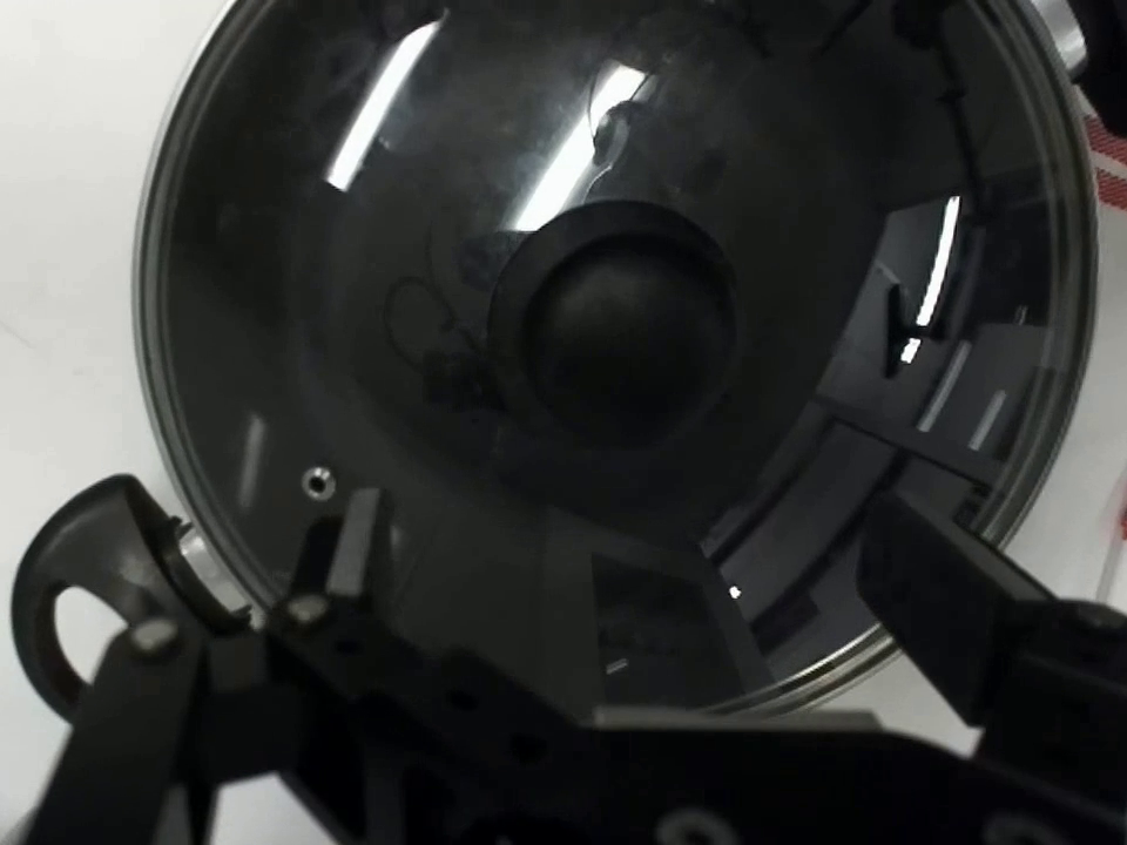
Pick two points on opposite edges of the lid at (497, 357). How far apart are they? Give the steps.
Physical size ≈ 25.4 cm
Edges: (143, 357), (1082, 357)
Size in pixels = 1082 − 143 = 939 px
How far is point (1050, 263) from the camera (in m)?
0.223
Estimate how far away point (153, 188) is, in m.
0.247
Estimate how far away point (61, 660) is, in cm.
26.8
